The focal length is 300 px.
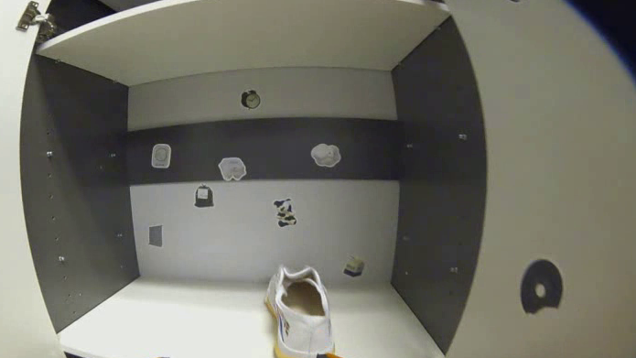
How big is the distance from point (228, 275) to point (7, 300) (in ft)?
1.28

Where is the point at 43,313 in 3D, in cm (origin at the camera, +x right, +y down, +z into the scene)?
(-30.7, 16.5, 18.7)

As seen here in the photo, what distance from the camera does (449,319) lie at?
0.918 ft

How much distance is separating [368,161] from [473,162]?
239 millimetres

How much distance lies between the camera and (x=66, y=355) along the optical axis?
19.7 cm

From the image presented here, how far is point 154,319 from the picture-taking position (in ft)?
1.00

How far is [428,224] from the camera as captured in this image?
0.39 metres

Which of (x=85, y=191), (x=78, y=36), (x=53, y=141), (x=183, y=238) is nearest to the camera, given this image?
(x=78, y=36)

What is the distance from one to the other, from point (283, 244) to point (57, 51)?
19.97 inches

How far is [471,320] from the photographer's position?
0.687 ft

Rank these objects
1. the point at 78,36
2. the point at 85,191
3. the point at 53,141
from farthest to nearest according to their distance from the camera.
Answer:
the point at 85,191 > the point at 53,141 > the point at 78,36

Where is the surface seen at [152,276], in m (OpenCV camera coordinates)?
(-0.318, 0.211, 0.473)

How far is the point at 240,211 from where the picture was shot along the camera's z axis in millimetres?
496

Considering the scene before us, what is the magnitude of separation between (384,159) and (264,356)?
0.40 meters

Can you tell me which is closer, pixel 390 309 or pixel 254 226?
pixel 390 309

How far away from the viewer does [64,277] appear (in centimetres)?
25.2

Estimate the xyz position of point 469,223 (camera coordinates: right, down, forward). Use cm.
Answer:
(16.9, 4.4, 28.5)

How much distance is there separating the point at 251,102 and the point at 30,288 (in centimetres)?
46.9

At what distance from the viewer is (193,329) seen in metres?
0.30

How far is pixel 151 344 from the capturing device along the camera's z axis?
24.2 cm

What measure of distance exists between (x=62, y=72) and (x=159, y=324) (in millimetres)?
435

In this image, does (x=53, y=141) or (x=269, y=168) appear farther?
(x=269, y=168)

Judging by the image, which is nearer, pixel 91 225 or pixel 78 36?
pixel 78 36
